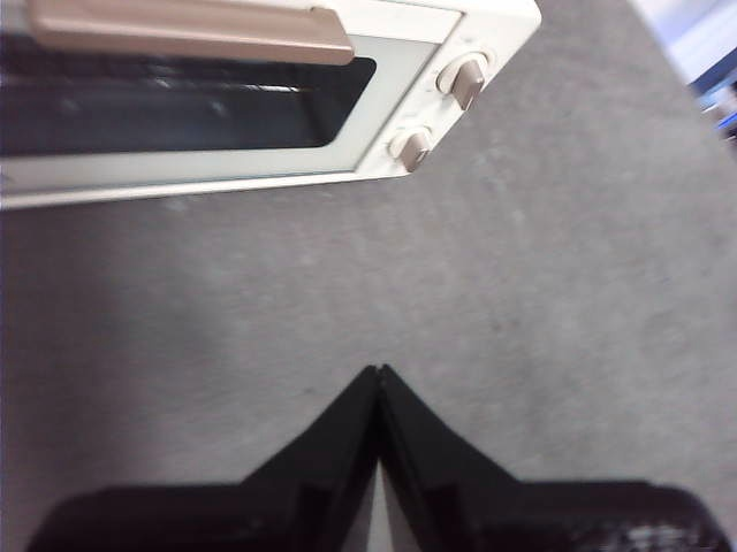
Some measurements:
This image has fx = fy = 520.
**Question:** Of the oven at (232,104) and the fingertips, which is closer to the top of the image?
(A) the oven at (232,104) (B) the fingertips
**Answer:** A

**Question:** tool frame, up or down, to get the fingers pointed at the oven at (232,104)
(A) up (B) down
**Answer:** A

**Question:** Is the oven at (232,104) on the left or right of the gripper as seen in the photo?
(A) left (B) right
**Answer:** A

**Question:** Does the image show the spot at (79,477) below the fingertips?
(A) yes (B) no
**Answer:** A

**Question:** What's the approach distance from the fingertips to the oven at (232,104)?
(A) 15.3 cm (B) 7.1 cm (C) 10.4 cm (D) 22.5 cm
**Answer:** D

